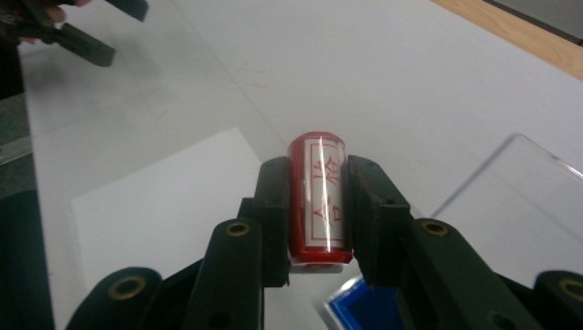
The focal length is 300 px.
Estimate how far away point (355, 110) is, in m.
0.289
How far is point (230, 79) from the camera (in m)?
0.322
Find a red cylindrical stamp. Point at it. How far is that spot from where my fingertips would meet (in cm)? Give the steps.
Where the fingertips would meet: at (314, 187), depth ~ 11.2 cm
Red cylindrical stamp: at (318, 242), depth ~ 8.8 cm
Ahead = object depth - fingertip depth = 8.8 - 11.2 = -2.4 cm
Right of the fingertips ~ -0.1 cm
Down from the fingertips ~ 1.5 cm
Distance = sqrt(ahead**2 + right**2 + down**2) = sqrt((-2.4)**2 + (-0.1)**2 + 1.5**2) = 2.8 cm
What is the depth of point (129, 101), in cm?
30.7
